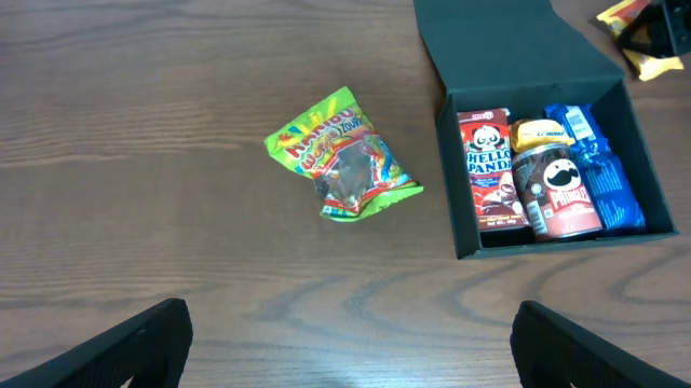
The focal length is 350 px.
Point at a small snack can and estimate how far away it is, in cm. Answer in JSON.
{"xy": [553, 192], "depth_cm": 36.8}
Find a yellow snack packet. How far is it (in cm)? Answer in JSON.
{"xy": [533, 133], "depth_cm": 39.9}
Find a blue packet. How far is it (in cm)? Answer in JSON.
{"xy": [598, 163], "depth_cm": 39.1}
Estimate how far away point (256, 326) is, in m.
0.413
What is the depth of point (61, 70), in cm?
53.7
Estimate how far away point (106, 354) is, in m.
0.065
